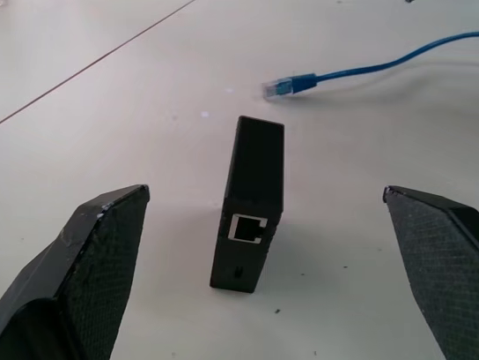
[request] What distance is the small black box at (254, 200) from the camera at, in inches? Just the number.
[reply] 4.3
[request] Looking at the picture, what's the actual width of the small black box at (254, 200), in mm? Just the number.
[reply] 18
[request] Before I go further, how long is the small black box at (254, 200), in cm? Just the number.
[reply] 6.8
